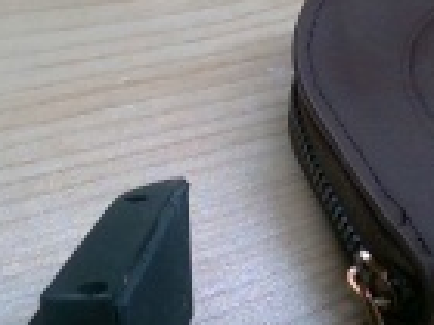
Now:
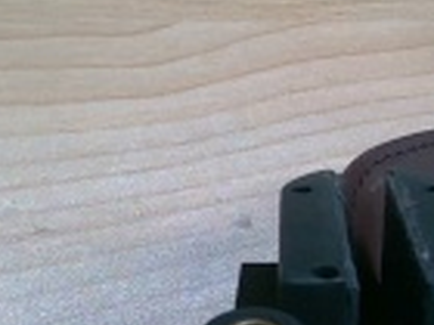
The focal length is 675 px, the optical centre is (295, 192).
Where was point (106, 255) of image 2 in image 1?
[175, 95]
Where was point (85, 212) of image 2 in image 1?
[157, 69]
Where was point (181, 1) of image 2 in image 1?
out of view
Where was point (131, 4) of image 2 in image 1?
out of view
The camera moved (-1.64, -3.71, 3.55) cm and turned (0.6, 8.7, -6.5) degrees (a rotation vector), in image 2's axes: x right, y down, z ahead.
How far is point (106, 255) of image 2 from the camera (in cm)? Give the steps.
Same point in image 1: (175, 95)
Lens distortion: small
Corrected for the turn = (175, 95) rotated by (-0.6, -8.7, 6.5) degrees = (78, 79)
Disparity in y = 79 - 255 = -176 px
Pixels from centre = 79 - 192 = -113 px
Depth = (focal length * move down - pixels from centre * move ahead) / disparity = (675 * (-3.71) - (-113) * 3.55) / (-176) = (-2504.25 - (-401.15)) / (-176) = -2103.1 / (-176) = 11.9 cm
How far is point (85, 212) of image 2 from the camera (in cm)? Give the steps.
Same point in image 1: (157, 69)
Lens distortion: small
Corrected for the turn = (157, 69) rotated by (-0.6, -8.7, 6.5) degrees = (62, 50)
Disparity in y = 50 - 212 = -162 px
Pixels from centre = 50 - 192 = -142 px
Depth = (focal length * move down - pixels from centre * move ahead) / disparity = (675 * (-3.71) - (-142) * 3.55) / (-162) = (-2504.25 - (-504.1)) / (-162) = -2000.15 / (-162) = 12.3 cm
